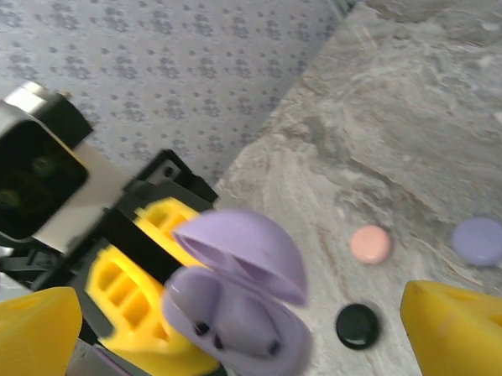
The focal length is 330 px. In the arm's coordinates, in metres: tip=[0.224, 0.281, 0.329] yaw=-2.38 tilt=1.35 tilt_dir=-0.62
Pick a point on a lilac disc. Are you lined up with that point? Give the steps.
Lilac disc: at (479, 237)
Where the gripper would land if it went straight down: (240, 299)
Error right in the picture ≈ 0.071 m
Error up in the picture ≈ 0.151 m
Picture right, in the arm's axes = (cos(yaw), sin(yaw)) = (cos(-2.38), sin(-2.38)) = (-0.724, -0.690)
Picture up, in the arm's axes = (-sin(yaw), cos(yaw)) = (0.690, -0.724)
Move = error right × picture right + error up × picture up = 0.071 × (-0.724, -0.690) + 0.151 × (0.690, -0.724) = (0.053, -0.158) m
Target = tip + move = (0.224, 0.281) + (0.053, -0.158) = (0.277, 0.123) m
Distance to move = √(0.053² + (-0.158)²) = 0.167 m
Lined up (within 0.02 m)? 0.167 ≥ 0.02, so no
